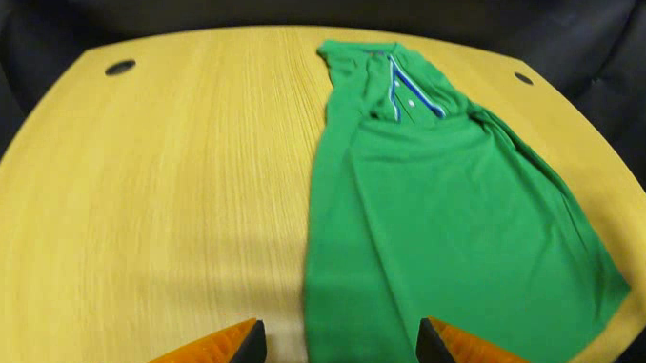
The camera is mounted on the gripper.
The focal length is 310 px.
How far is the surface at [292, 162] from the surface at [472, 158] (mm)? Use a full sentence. In the real scene, the surface at [292, 162] and the surface at [472, 158] are separated by 196 millimeters, point to point.
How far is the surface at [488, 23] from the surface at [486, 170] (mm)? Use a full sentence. In the real scene, the surface at [488, 23] and the surface at [486, 170] are separated by 552 millimeters, point to point.
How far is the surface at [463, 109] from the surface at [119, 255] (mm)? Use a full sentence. In the real scene, the surface at [463, 109] and the surface at [119, 255] are separated by 423 millimeters, point to point.
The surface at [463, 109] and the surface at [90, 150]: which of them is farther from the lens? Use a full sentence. Out of the surface at [463, 109] and the surface at [90, 150], the one further from the camera is the surface at [463, 109].
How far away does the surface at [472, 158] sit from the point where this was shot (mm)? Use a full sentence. The camera is separated from the surface at [472, 158] by 310 millimeters.
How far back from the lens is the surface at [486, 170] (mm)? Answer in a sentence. The camera's distance to the surface at [486, 170] comes out to 301 millimeters.
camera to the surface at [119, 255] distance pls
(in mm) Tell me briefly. The scene depth at the surface at [119, 255] is 196 millimeters.
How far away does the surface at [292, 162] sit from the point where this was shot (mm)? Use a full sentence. The surface at [292, 162] has a depth from the camera of 279 millimeters.
